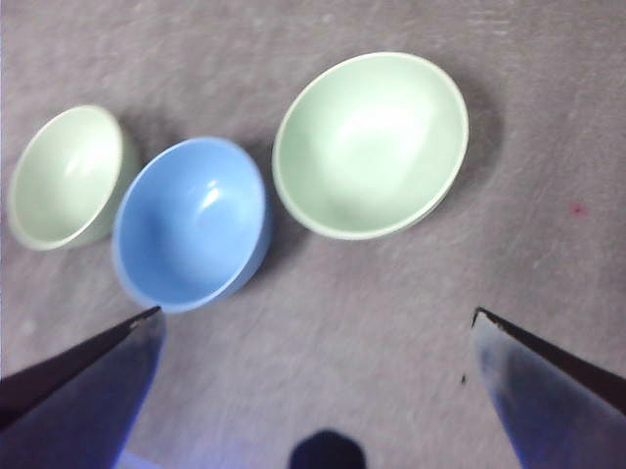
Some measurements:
For alignment with the green bowl located at [370, 146], the direction of travel is right.
The off-center distance of the blue bowl located at [192, 232] from the gripper centerline is 11.9 cm left.
The forward distance from the fingertips along the approach axis to the blue bowl located at [192, 232] is 26.7 cm.
In the gripper frame, the vertical correction needed to align with the green bowl located at [370, 146] is 0.9 cm up.
The remaining forward travel before the fingers are even with the green bowl located at [370, 146] is 24.2 cm.
